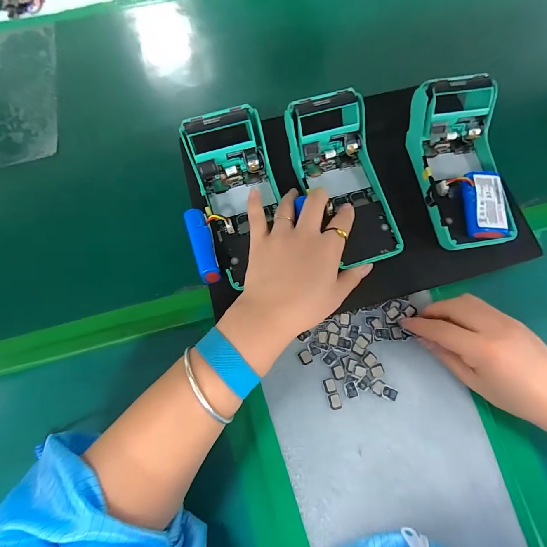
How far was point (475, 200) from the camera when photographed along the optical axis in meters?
0.278

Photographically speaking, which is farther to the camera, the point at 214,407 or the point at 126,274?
the point at 126,274

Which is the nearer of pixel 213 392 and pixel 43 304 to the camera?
pixel 213 392

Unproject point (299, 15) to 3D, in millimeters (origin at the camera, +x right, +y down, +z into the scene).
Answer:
(69, -646, 753)

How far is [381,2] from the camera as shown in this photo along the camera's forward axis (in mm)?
714

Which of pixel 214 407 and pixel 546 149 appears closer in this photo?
pixel 214 407

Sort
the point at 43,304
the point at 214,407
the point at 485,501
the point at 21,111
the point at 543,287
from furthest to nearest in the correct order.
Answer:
the point at 543,287
the point at 43,304
the point at 21,111
the point at 485,501
the point at 214,407

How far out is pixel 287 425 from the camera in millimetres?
276

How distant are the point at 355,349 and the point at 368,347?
1.4 cm

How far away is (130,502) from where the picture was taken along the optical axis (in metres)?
0.176

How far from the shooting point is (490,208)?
10.72 inches

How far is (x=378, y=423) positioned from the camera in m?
0.272

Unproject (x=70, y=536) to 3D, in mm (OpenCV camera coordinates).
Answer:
(-105, 137, 155)

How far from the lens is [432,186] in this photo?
0.298 metres

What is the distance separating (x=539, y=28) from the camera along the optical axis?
1022 mm

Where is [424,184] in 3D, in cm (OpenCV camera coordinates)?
(16.3, -9.5, 31.1)

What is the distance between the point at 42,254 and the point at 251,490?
1.461 ft

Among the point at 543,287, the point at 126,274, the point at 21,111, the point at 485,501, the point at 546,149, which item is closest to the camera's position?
the point at 485,501

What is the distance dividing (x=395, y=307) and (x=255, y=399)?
0.173m

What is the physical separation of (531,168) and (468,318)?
1.615 meters

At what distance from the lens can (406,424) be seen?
26.9 centimetres

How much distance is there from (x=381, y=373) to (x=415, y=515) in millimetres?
122

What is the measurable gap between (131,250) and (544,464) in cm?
71.7
